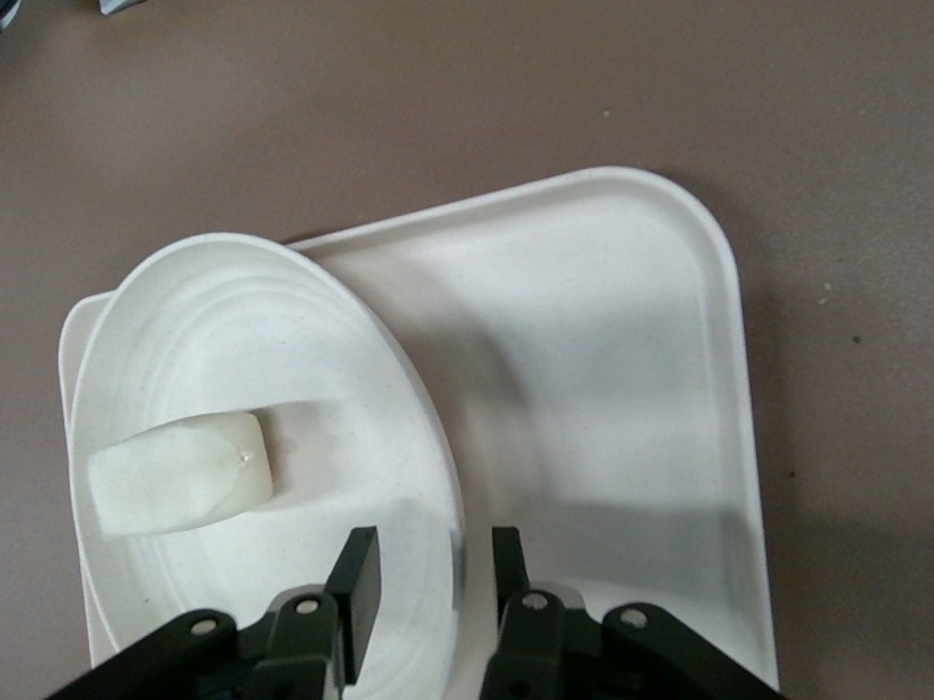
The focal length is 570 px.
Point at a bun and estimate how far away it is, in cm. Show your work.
Location: (181, 473)
Endpoints: (90, 496), (267, 455)
Size in pixels = √((267 - 90)² + (496 - 455)²) = 182 px
Actual size ≈ 6.0 cm
Distance = focal length · actual size / size in pixels = 570 · 6.0 / 182 = 18.8 cm
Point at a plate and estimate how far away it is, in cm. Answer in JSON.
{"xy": [221, 337], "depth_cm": 22.8}
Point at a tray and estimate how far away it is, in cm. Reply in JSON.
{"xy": [613, 365], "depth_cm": 15.9}
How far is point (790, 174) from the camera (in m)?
0.138
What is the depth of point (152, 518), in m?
0.185
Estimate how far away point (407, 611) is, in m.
0.198
